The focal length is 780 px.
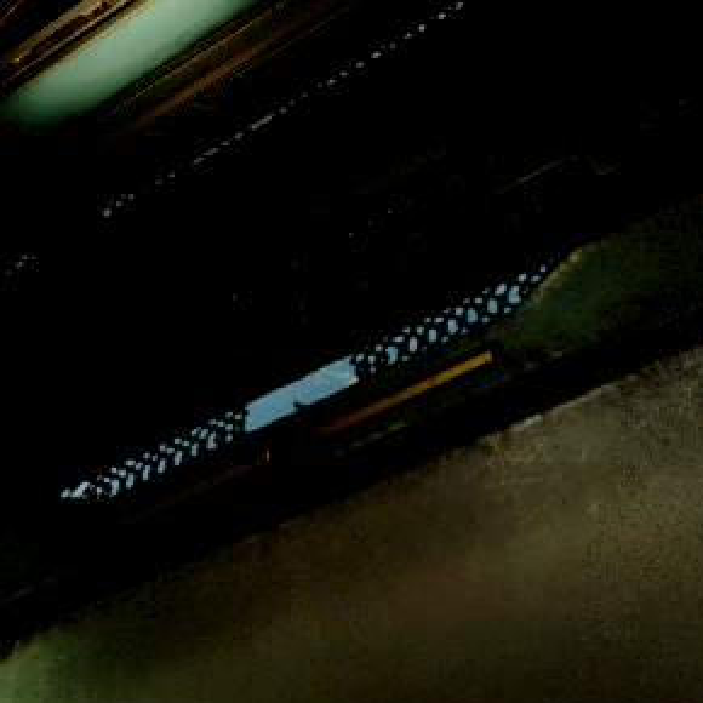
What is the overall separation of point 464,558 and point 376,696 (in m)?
0.39

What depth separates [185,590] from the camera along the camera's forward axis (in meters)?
2.44

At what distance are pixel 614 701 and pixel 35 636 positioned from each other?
1.84 meters

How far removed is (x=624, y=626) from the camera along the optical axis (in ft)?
6.01

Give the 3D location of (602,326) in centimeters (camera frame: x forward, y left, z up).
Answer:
(216, -68, 8)

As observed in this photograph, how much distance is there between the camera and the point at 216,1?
344 centimetres

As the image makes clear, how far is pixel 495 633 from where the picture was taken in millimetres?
1954

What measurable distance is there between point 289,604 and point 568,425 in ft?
3.00

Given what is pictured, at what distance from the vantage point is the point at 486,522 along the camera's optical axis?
210cm

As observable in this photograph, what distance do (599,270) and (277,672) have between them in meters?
1.42

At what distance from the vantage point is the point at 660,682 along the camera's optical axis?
175cm

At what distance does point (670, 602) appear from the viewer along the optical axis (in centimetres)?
181

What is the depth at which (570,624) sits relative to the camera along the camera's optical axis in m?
1.89

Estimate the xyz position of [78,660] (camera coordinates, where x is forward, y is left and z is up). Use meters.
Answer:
(2.50, 0.86, -0.95)

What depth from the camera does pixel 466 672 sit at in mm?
1943

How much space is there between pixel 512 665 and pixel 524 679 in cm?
4

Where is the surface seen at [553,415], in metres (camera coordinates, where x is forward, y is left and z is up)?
(2.15, -0.54, -0.16)

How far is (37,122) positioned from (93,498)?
6.43 ft
